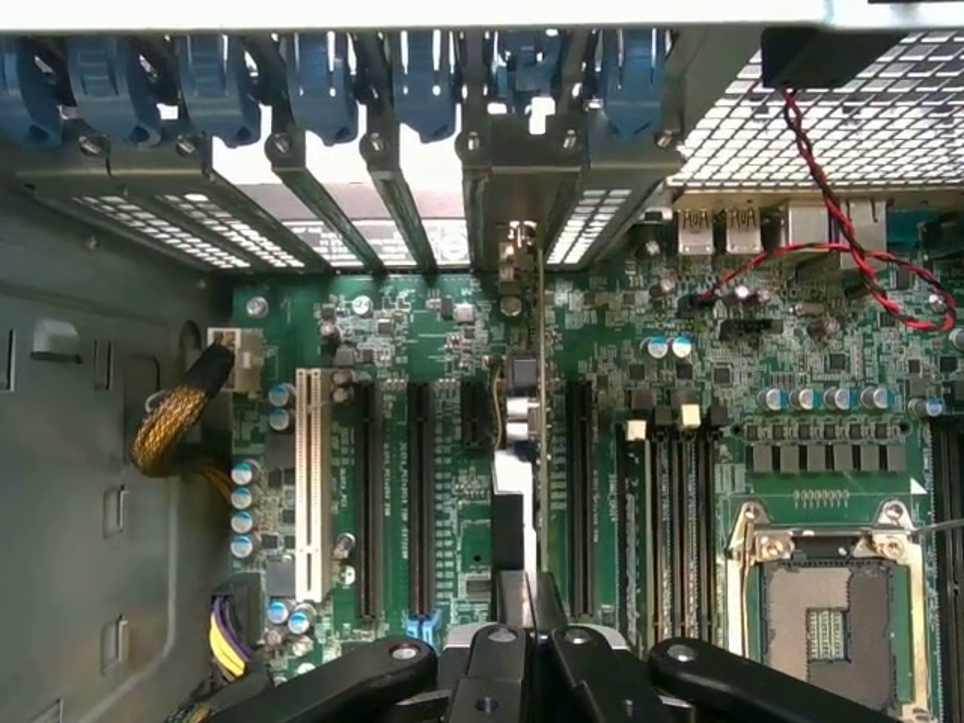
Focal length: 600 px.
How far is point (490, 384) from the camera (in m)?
0.23
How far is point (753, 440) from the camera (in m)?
0.23
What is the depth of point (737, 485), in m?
0.23
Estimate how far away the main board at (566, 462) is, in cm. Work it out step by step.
Real size: about 27.8 cm
Edge pixels: (234, 440), (948, 489)
Apparent size = sqrt((948 - 234)^2 + (489 - 440)^2) = 716 px
Depth = focal length * real size / apparent size = 600 * 27.8 / 716 = 23.3 cm
